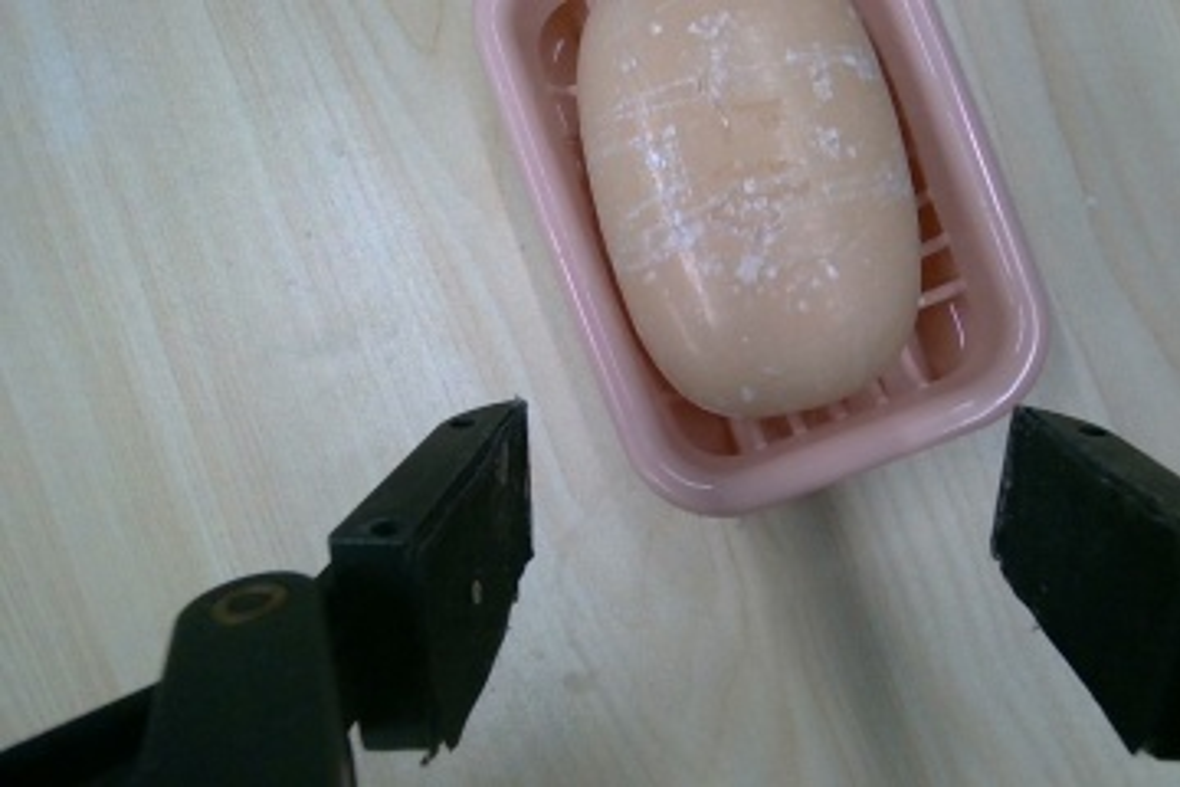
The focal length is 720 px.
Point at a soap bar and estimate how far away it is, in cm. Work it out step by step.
Pixel: (748, 178)
Edge pixels: (600, 223), (906, 168)
Apparent size = √((906 − 600)² + (223 − 168)²) = 311 px
Actual size ≈ 5.6 cm
Distance = focal length × actual size ÷ apparent size = 720 × 5.6 ÷ 311 = 13.0 cm
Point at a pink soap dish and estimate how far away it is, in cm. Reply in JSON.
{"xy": [726, 467], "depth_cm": 13.6}
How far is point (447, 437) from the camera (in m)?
0.086
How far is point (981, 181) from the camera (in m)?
0.131
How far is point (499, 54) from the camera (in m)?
0.137
